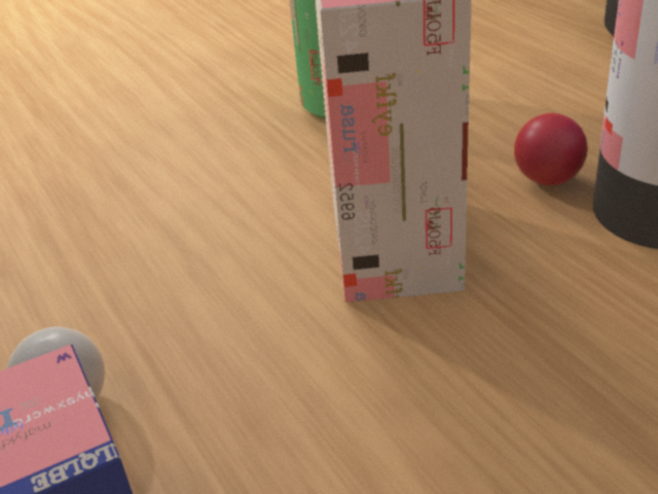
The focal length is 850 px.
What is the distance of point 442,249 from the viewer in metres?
0.427

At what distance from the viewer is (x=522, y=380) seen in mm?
392

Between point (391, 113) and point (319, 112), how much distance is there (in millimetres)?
222

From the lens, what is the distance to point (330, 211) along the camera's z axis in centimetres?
51.2

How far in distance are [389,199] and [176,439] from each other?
14.8 centimetres

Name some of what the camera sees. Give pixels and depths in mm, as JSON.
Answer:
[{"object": "ball", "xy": [550, 148], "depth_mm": 488}]

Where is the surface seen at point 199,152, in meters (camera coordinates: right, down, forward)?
(-0.088, -0.064, 0.580)

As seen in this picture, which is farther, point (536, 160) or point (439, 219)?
point (536, 160)

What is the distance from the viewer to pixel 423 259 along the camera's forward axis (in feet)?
1.411

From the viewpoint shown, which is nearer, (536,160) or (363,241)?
(363,241)

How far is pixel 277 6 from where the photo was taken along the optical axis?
0.782 metres

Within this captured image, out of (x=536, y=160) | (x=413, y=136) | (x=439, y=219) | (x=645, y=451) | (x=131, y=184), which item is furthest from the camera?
(x=131, y=184)

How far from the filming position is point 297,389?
39.8cm

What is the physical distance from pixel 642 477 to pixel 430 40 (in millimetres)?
199

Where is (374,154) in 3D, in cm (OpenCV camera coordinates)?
(2.1, -4.2, 39.2)

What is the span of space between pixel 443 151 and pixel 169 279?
17.3 cm

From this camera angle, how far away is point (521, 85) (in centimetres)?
62.2

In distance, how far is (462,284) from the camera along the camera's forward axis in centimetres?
44.1
